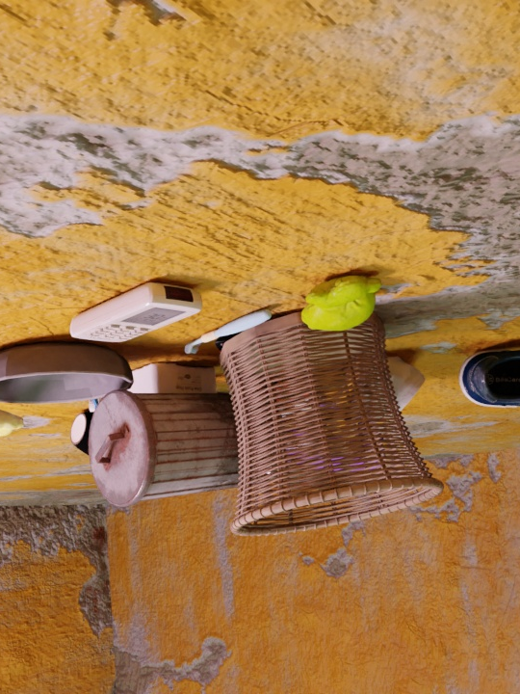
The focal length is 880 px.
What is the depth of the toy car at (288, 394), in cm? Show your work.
Edge pixels: (260, 389), (316, 390)
True size parallel to the image plane ≈ 7.9 cm
Size in pixels = √((316 − 260)² + (390 − 389)²) = 56 px
Distance = focal length × true size / size in pixels = 880 × 7.9 / 56 = 124.1 cm
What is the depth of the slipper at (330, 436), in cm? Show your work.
Edge pixels: (280, 445), (376, 445)
True size parallel to the image plane ≈ 13.0 cm
Size in pixels = 376 − 280 = 96 px
Distance = focal length × true size / size in pixels = 880 × 13.0 / 96 = 119.2 cm
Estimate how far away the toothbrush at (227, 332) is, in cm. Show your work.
Edge pixels: (184, 350), (270, 311)
True size parallel to the image plane ≈ 10.1 cm
Size in pixels = √((270 − 184)² + (350 − 311)²) = 94 px
Distance = focal length × true size / size in pixels = 880 × 10.1 / 94 = 94.6 cm
